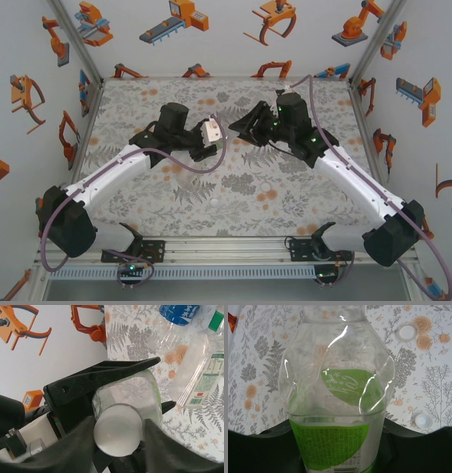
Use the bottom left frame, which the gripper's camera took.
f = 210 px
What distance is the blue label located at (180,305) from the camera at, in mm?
361 mm.
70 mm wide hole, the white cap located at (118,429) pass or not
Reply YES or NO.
YES.
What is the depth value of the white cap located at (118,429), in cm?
13.6 cm.
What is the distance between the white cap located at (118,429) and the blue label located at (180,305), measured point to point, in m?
0.306 m.
